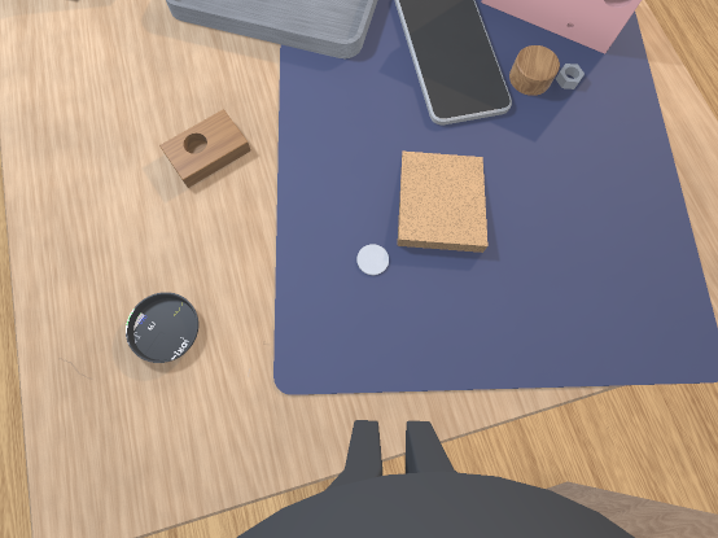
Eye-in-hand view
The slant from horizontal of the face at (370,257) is 0 deg.
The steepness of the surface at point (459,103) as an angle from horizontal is 0 deg.
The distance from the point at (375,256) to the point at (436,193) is 73 mm.
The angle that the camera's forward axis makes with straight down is 18 deg.
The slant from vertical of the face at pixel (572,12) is 0 deg.
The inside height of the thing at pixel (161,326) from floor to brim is 8 mm.
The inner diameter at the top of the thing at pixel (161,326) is 51 mm.
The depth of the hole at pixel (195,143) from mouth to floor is 11 mm.
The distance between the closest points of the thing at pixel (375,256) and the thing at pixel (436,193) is 10 mm.
